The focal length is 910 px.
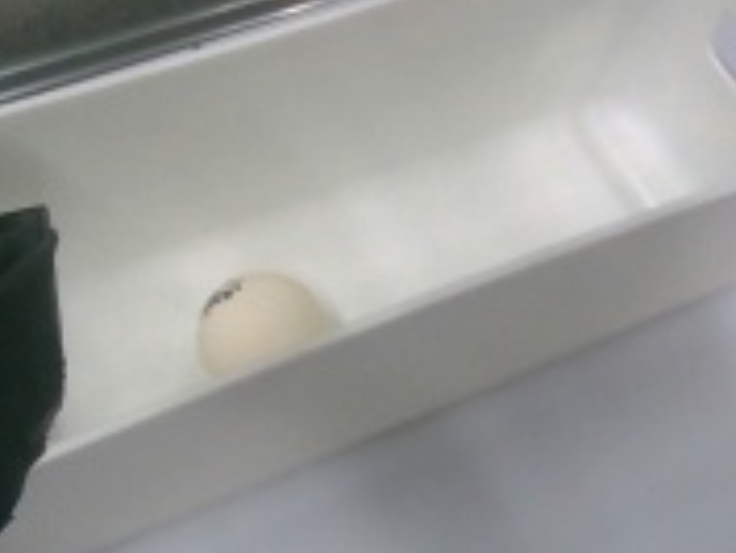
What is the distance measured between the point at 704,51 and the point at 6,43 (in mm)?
1171

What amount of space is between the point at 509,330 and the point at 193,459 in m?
0.09

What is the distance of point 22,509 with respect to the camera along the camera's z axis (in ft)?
0.69

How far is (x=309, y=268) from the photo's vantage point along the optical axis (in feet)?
1.06

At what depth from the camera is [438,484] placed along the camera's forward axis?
28.6cm

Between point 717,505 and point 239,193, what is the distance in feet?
0.59

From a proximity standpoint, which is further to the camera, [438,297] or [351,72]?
[351,72]

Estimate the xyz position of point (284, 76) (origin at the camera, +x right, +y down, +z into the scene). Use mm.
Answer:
(-25, -60, 265)

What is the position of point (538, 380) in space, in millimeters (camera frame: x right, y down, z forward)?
(56, 34, 302)

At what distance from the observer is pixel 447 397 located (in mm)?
283

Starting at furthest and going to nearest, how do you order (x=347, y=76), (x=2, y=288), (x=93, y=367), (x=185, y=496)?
1. (x=93, y=367)
2. (x=347, y=76)
3. (x=185, y=496)
4. (x=2, y=288)

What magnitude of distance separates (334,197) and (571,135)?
9.7 centimetres

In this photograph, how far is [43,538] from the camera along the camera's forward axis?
0.24m

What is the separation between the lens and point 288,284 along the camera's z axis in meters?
0.28

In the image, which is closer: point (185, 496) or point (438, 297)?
point (438, 297)

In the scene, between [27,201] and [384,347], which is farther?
[27,201]

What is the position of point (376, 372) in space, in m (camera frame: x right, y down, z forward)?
(0.002, 0.024, 0.234)

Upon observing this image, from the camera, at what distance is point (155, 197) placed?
288mm

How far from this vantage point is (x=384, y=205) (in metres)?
0.33

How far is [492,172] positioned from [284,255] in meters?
0.09

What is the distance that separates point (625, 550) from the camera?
0.28 metres

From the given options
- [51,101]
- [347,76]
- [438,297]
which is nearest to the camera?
[438,297]
